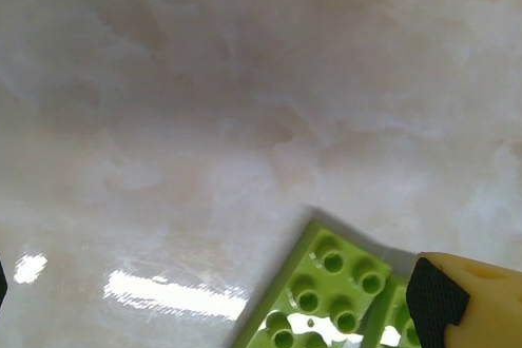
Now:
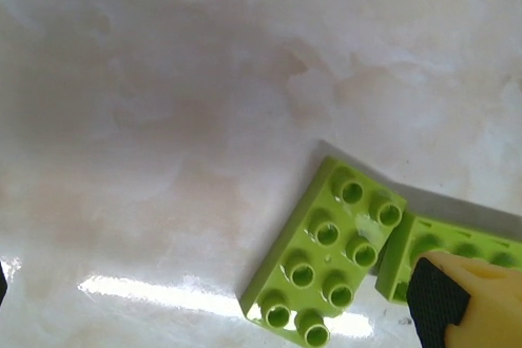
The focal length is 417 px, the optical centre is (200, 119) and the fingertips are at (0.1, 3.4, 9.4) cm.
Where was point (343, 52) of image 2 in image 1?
[329, 118]
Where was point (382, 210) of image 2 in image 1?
[364, 278]
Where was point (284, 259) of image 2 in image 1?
[266, 323]
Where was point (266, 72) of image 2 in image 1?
[252, 140]
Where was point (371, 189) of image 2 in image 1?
[354, 256]
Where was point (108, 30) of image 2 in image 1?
[98, 102]
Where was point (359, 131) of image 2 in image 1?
[344, 195]
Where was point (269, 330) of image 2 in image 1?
out of view
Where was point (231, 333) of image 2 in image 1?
out of view
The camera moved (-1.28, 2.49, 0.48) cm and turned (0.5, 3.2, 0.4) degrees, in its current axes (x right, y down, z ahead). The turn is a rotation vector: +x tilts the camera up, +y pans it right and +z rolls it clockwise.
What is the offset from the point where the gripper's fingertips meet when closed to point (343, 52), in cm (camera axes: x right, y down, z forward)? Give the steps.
Same point in image 1: (329, 118)
Lens distortion: small
With the camera's turn undone = (329, 118) rotated by (-0.5, -3.2, -0.4) degrees = (304, 121)
Disparity in y = 121 − 52 = 69 px
Pixels from centre = 121 − 119 = 2 px
Depth = (focal length × move down − pixels from centre × move ahead) ÷ disparity = (417 × 2.49 − 2 × 0.48) ÷ 69 = (1038.33 − 0.96) ÷ 69 = 1037.37 ÷ 69 = 15.0 cm
Right of the camera = (x − centre x) × depth ÷ focal length = (343 − 200) × 15.0 ÷ 417 = 5.1 cm
Down from the camera = (y − centre y) × depth ÷ focal length = (52 − 119) × 15.0 ÷ 417 = -2.4 cm
Offset = (right, down, depth) − fingertips = (5.1, -2.4, 15.0) − (0.1, 3.4, 9.4) = (5.0, -5.8, 5.6) cm
Is that point where the fingertips would close? no
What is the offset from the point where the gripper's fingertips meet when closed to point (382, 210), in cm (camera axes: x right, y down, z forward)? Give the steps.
Same point in image 1: (364, 278)
Lens distortion: small
With the camera's turn undone = (364, 278) rotated by (-0.5, -3.2, -0.4) degrees = (339, 278)
Disparity in y = 278 − 210 = 68 px
Pixels from centre = 278 − 119 = 159 px
Depth = (focal length × move down − pixels from centre × move ahead) ÷ disparity = (417 × 2.49 − 159 × 0.48) ÷ 68 = (1038.33 − 76.32) ÷ 68 = 962.01 ÷ 68 = 14.1 cm
Right of the camera = (x − centre x) × depth ÷ focal length = (382 − 200) × 14.1 ÷ 417 = 6.2 cm
Down from the camera = (y − centre y) × depth ÷ focal length = (210 − 119) × 14.1 ÷ 417 = 3.1 cm
Offset = (right, down, depth) − fingertips = (6.2, 3.1, 14.1) − (0.1, 3.4, 9.4) = (6.1, -0.3, 4.7) cm
Is that point where the fingertips would close? no
